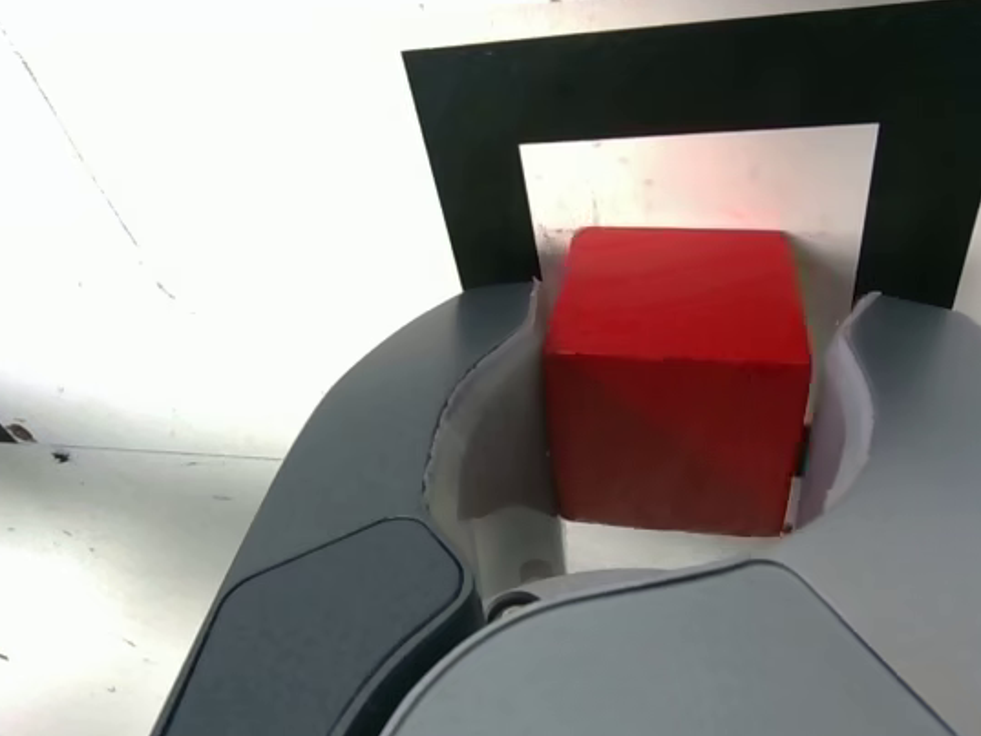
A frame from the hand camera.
How much is the width of the red cube, in centimetres?
Answer:
4.0 cm.
At what distance from the camera does the red cube appear, in centimetres?
Answer:
10.8 cm.
